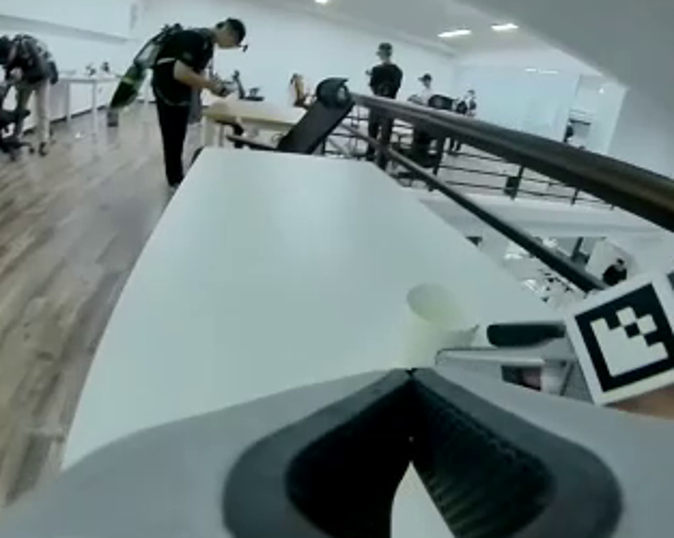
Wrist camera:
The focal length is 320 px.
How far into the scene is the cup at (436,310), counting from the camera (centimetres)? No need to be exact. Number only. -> 33
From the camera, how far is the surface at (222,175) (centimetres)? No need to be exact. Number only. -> 81
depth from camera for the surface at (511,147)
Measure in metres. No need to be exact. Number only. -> 0.63
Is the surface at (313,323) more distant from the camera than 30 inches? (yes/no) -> No.
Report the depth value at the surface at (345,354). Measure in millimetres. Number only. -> 357
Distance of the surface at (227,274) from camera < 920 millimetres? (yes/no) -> Yes.
